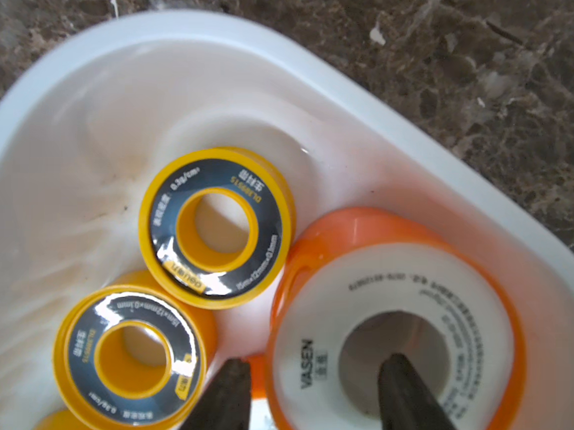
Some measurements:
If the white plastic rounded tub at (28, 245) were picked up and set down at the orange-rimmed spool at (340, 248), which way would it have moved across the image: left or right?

right

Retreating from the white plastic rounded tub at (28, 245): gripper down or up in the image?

down

